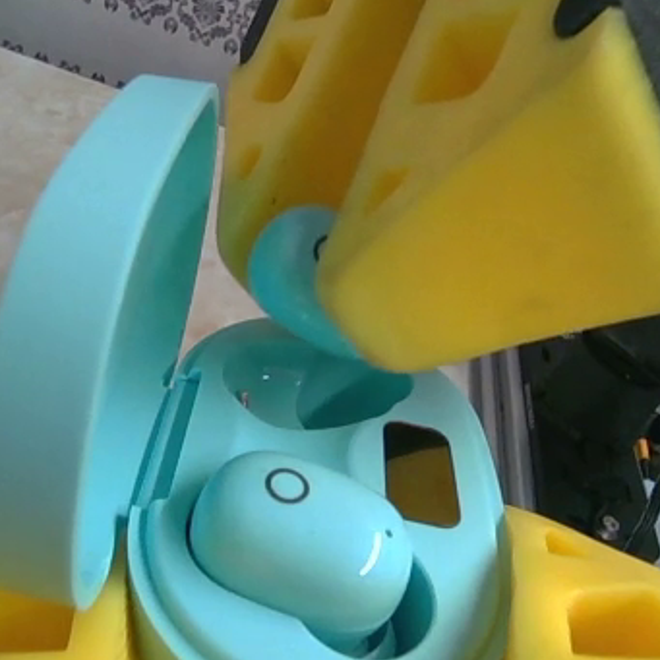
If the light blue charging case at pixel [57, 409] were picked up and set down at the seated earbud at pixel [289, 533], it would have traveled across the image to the right.
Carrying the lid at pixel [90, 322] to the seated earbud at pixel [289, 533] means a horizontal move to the right in the frame.
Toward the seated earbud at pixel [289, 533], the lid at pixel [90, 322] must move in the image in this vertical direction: down.
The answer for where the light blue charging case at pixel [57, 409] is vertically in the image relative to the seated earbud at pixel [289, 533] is up.
